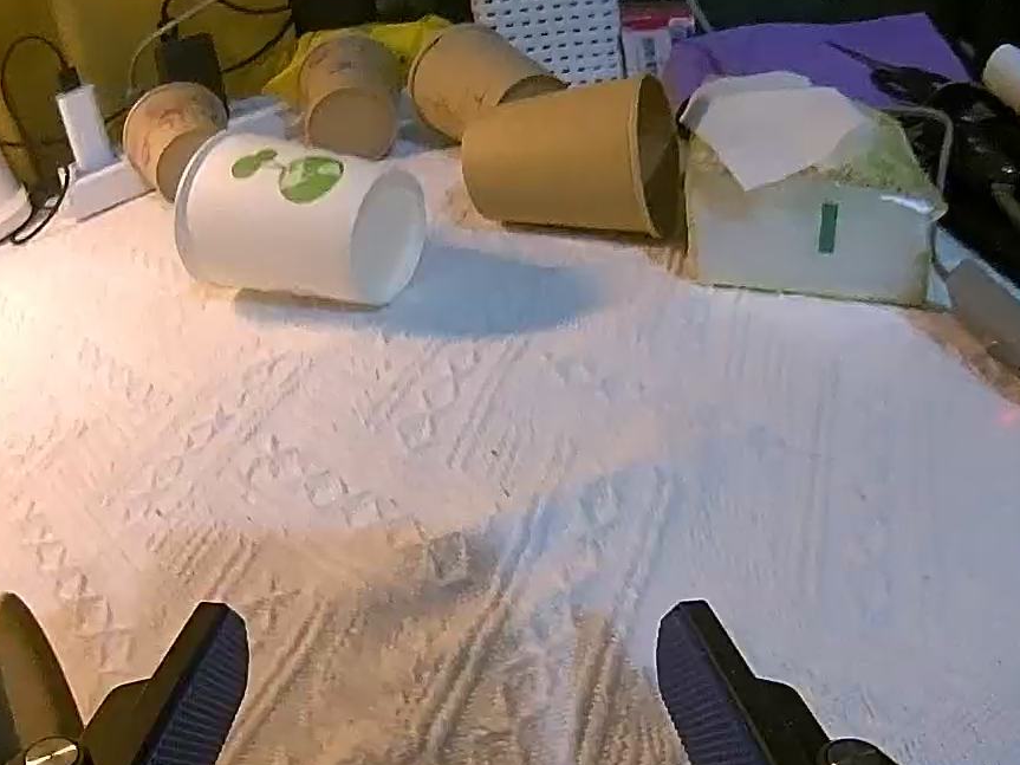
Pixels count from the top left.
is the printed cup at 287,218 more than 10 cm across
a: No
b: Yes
a
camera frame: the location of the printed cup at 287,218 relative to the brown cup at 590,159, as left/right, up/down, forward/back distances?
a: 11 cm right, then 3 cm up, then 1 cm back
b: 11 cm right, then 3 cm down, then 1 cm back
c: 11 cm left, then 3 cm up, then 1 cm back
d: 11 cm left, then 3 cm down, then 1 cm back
d
